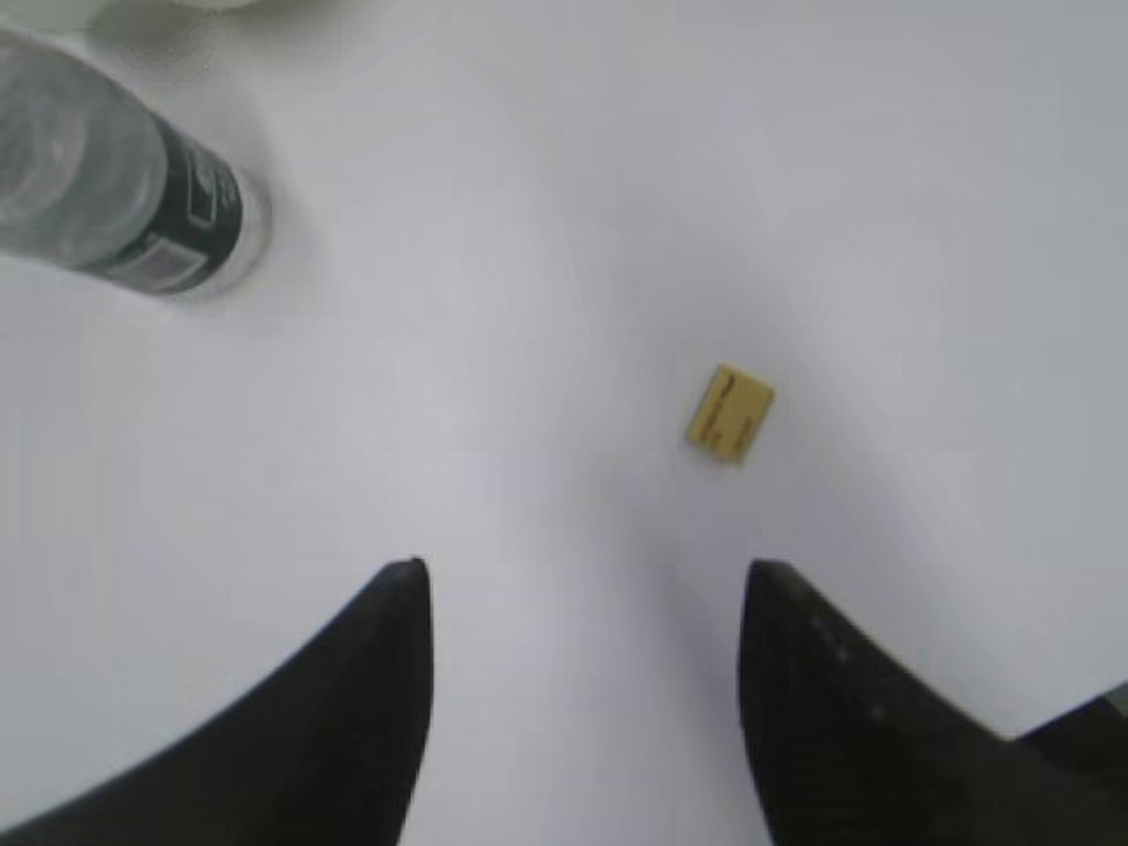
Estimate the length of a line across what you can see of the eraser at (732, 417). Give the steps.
True size ≈ 2.3 cm
Edge pixels: (700, 401), (759, 430)
Apparent size = √((759 − 700)² + (430 − 401)²) = 66 px
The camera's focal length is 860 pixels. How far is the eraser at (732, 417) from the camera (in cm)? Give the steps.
Distance from the camera = focal length × true size ÷ apparent size = 860 × 2.3 ÷ 66 = 30.0 cm
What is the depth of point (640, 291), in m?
0.32
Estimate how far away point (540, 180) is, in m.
0.33
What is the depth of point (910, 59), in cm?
32.6
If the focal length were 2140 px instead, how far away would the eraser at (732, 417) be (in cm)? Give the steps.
Distance from the camera = focal length × true size ÷ apparent size = 2140 × 2.3 ÷ 66 = 74.6 cm
